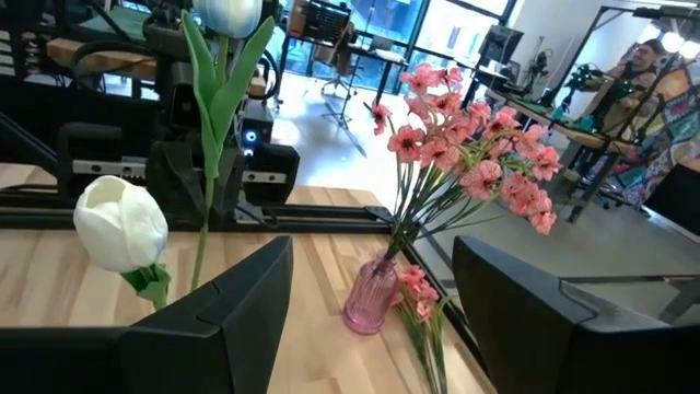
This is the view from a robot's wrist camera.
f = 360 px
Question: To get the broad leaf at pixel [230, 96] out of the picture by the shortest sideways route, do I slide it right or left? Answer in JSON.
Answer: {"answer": "left"}

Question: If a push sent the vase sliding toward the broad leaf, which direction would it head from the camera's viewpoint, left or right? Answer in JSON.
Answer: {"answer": "left"}

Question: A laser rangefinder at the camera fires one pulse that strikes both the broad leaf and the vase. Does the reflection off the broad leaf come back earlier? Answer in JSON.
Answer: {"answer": "yes"}

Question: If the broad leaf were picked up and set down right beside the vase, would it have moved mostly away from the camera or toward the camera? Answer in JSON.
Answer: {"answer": "away from the camera"}

